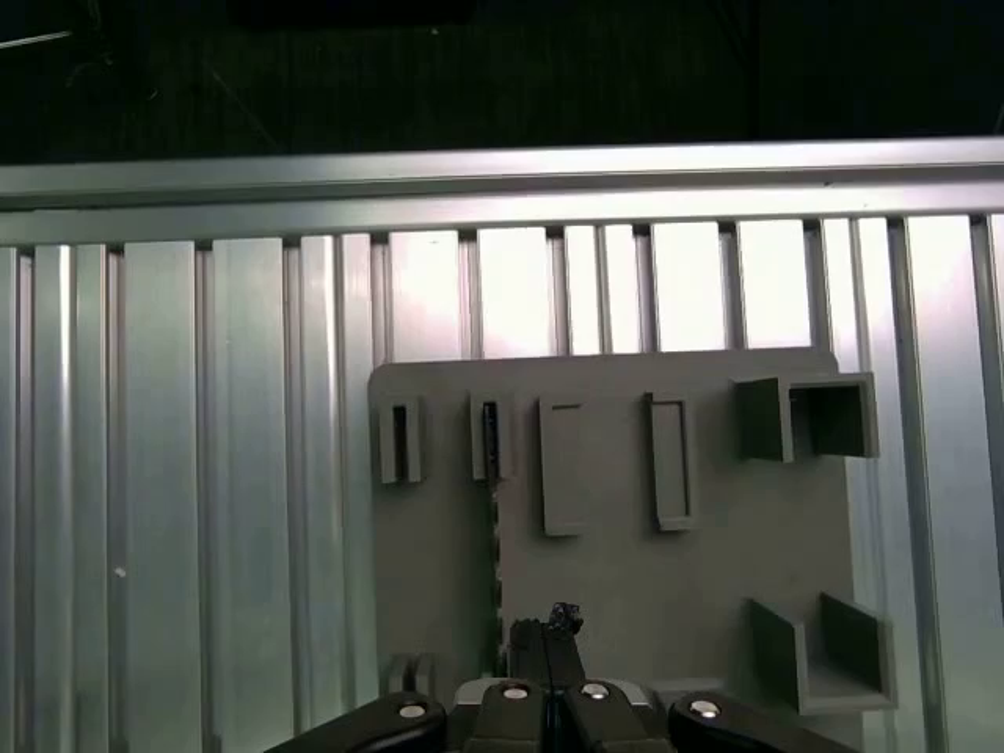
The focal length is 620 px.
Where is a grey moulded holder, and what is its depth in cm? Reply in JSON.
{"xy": [835, 667], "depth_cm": 25.2}
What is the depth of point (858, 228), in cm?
28.6
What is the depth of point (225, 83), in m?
1.05
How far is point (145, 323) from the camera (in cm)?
27.4
